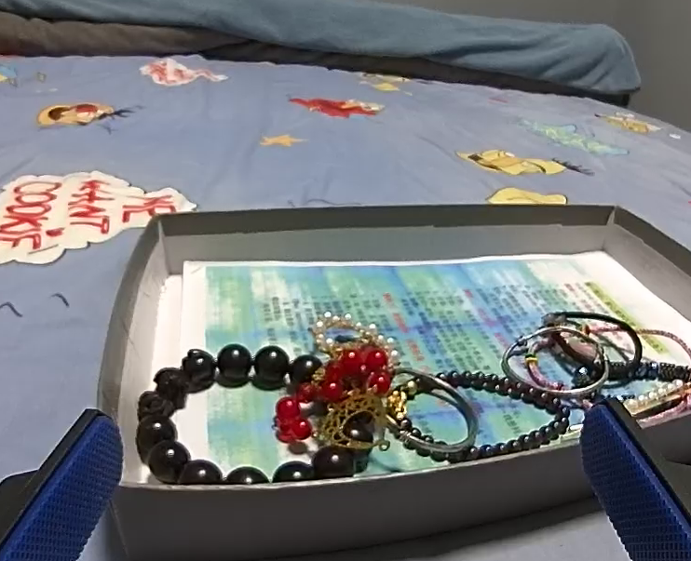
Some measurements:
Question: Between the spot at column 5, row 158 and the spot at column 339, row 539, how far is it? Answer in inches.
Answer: 17.8 inches

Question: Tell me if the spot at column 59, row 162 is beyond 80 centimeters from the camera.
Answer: No

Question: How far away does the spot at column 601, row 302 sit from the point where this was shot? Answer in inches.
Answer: 12.2 inches

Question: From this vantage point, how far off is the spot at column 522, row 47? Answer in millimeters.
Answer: 1158 millimeters

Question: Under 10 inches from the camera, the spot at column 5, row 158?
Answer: No

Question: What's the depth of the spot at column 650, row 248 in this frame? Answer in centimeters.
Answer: 32.5 centimeters

